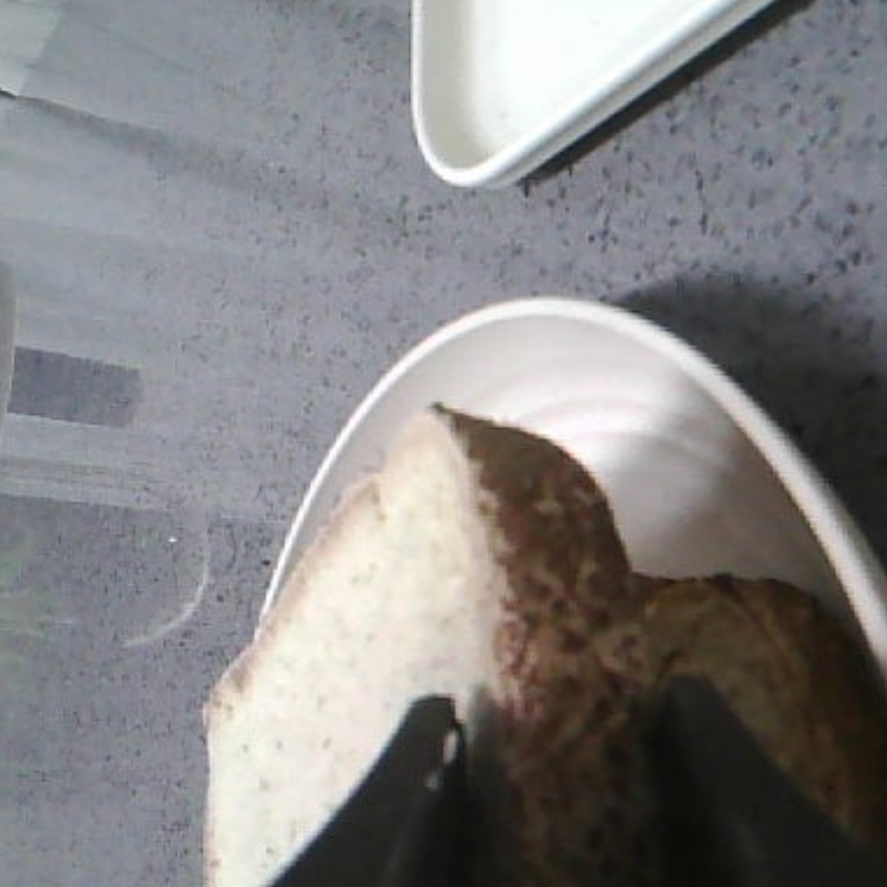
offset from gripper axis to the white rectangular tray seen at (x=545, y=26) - 6 mm left; 71 mm up
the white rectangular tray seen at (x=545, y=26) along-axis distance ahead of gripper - 166 mm
